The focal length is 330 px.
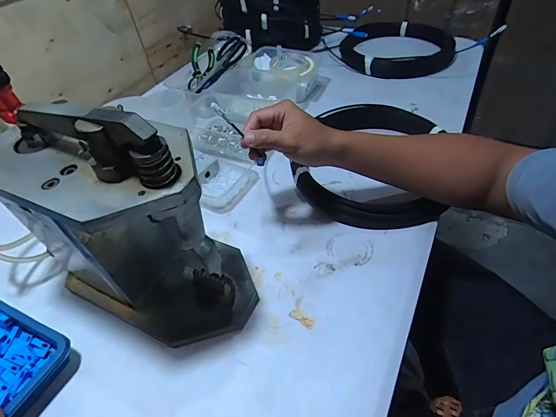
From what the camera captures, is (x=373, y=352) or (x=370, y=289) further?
(x=370, y=289)

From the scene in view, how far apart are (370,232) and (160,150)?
1.106 feet

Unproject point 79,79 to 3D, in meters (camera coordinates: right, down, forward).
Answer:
(-0.491, -0.319, 0.823)

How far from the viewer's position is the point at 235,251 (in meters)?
0.484

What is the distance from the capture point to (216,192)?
23.40 inches

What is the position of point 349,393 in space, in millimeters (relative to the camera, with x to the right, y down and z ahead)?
(76, 197, 353)

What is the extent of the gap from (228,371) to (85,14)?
867mm

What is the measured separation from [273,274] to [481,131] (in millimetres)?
1354

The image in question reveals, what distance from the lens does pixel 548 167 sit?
1.168ft

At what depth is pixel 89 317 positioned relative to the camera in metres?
0.446

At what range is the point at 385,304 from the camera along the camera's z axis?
0.414 meters

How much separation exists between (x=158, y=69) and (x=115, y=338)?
2.905 ft

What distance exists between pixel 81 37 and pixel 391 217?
0.830 m

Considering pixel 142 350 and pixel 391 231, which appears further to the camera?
pixel 391 231

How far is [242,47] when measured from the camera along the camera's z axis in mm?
762

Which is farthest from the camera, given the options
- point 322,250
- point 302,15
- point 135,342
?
point 302,15

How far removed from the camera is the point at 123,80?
93.6 centimetres

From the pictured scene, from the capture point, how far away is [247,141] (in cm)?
41.2

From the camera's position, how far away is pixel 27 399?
35.4cm

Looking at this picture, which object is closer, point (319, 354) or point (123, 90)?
point (319, 354)

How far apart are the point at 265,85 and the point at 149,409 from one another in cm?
65.3

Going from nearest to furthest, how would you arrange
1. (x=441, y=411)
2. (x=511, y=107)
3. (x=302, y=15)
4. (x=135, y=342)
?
(x=135, y=342) → (x=441, y=411) → (x=302, y=15) → (x=511, y=107)

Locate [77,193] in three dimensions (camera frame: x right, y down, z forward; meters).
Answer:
(-0.170, -0.012, 0.283)
